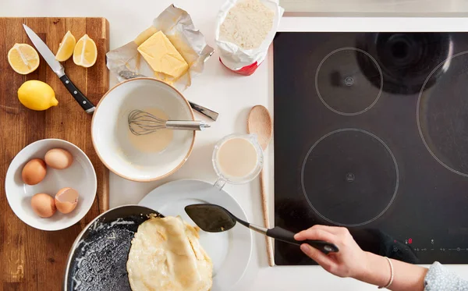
Q: From the viewpoint of this shot, is the butter wrapper paper under 800 millimetres away?
A: no
Q: From the viewpoint of this shot, is the white ceramic bowl seen at (119, 129) under 1500 millimetres away?
A: yes
Q: From the viewpoint of this shot, is the spot at (451, 152) under 610 millimetres away?
A: no
Q: From the viewpoint of this shot, is the kitchen knife under 2000 millimetres away?
A: yes
Q: From the viewpoint of this shot, is the wooden spoon under 580 millimetres away?
A: no
Q: From the viewpoint of this shot, is the spot at (116, 118) under 800 millimetres away?
A: no
